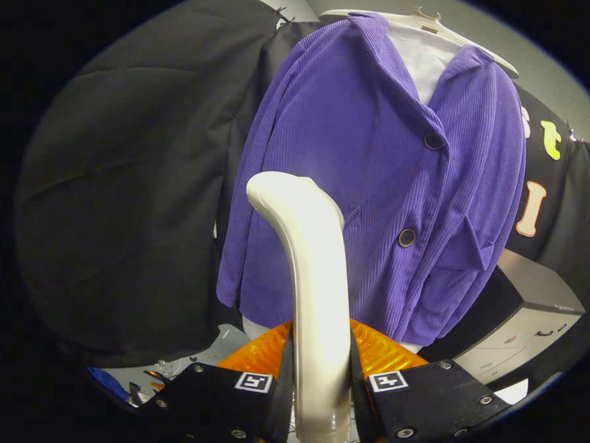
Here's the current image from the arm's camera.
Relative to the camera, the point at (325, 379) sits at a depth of 78 mm.
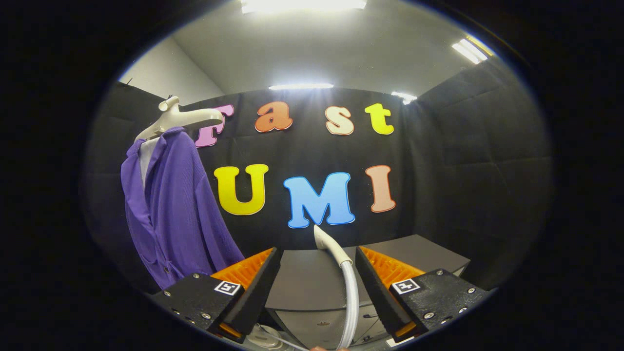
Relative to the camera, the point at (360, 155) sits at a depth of 889 mm.
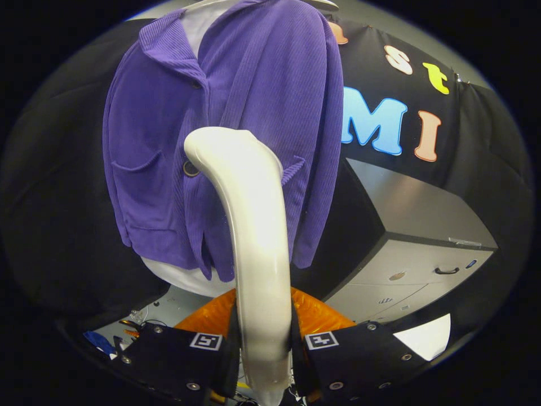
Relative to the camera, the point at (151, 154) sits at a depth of 209 mm.
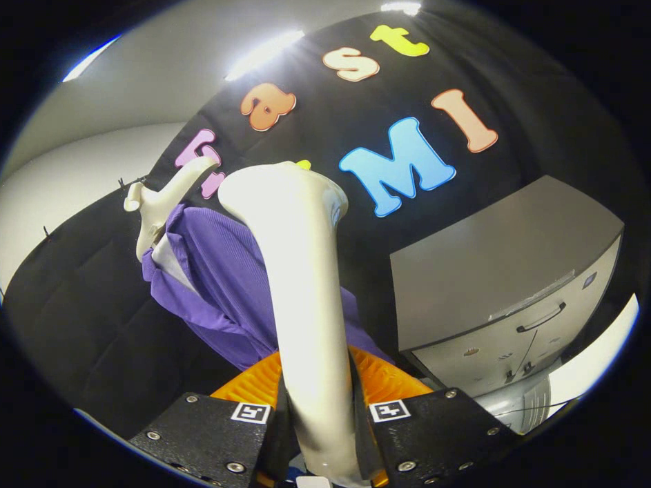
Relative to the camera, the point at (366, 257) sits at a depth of 925 mm.
